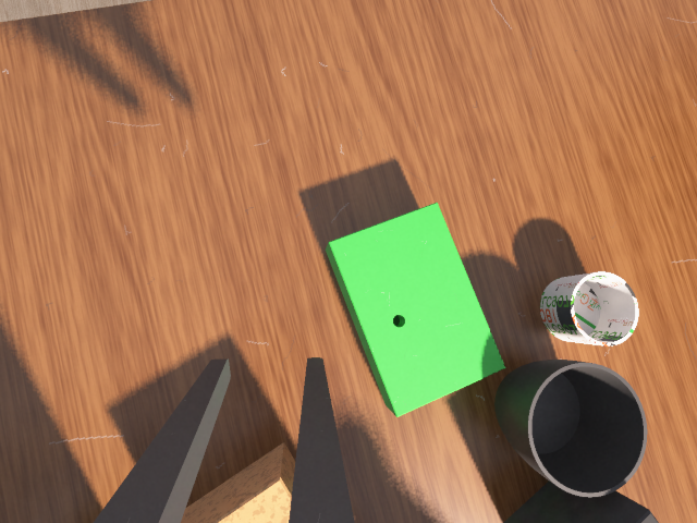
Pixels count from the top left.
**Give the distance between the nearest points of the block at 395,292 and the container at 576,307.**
4.2 cm

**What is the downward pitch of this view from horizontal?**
80 degrees

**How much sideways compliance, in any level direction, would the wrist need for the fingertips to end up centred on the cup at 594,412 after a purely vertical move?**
14.0 cm

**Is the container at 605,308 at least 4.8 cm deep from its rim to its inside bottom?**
No

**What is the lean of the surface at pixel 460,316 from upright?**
90 degrees

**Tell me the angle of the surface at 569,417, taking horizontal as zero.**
0 degrees

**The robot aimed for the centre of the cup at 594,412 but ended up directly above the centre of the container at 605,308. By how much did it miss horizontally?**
5.9 cm

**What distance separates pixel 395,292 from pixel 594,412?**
12.2 cm

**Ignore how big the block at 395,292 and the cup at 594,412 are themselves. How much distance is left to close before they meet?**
0.8 cm

